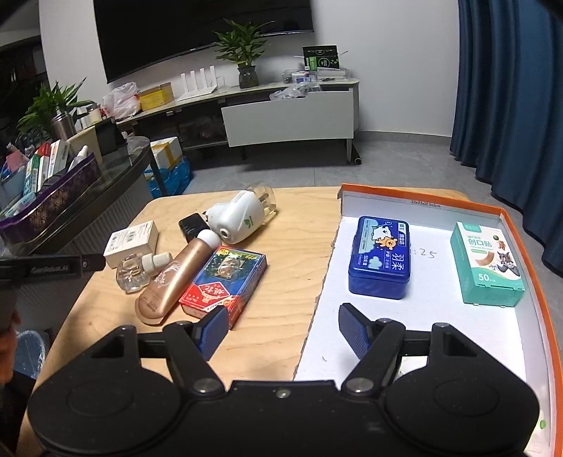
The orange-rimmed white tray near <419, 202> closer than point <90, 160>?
Yep
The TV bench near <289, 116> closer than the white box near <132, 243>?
Nope
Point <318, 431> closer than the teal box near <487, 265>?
Yep
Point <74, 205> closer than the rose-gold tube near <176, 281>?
Nope
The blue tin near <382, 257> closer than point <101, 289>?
Yep
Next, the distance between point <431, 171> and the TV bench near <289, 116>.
Roughly 83.4 centimetres in a straight line.
